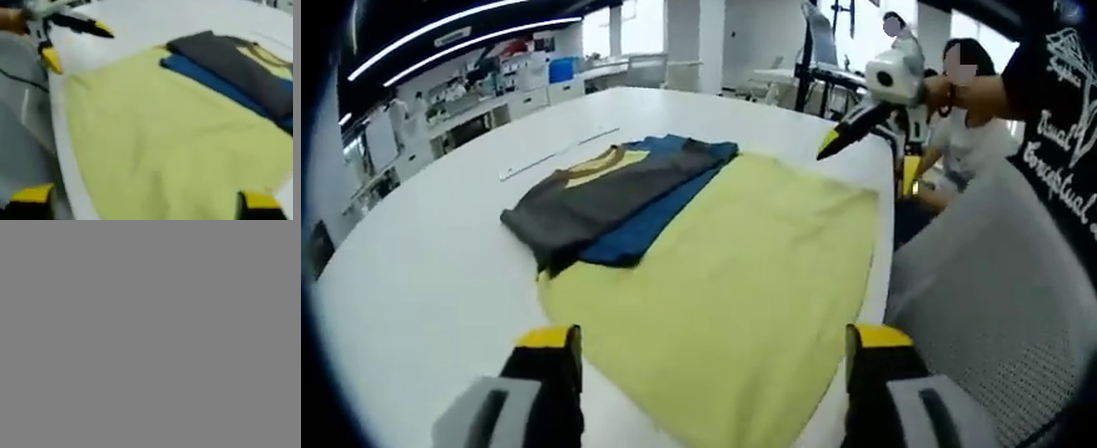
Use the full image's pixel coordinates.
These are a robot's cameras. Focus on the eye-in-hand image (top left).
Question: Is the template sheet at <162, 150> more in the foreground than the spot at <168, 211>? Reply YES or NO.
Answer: NO

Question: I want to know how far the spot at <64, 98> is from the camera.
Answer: 306 mm

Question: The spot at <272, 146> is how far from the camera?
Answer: 178 mm

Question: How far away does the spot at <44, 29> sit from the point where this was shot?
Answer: 268 mm

